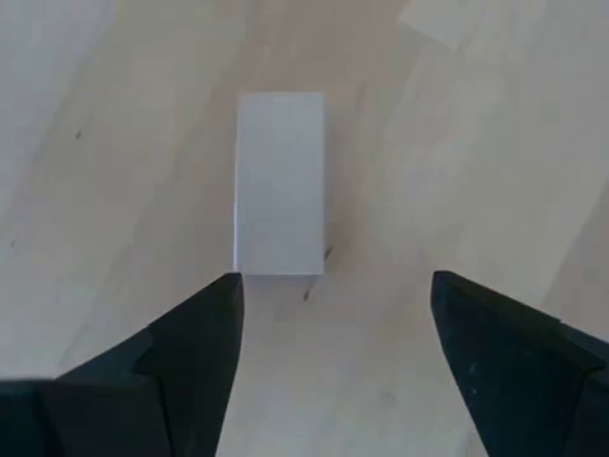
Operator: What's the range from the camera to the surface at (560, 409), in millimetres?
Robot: 61 mm
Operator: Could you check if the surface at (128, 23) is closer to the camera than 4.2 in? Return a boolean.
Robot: false
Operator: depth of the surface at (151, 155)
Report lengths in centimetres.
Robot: 14.6 cm
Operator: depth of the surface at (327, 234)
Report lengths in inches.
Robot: 5.7 in
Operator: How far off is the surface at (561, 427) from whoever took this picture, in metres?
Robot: 0.061 m
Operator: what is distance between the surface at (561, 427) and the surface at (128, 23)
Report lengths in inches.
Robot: 6.7 in
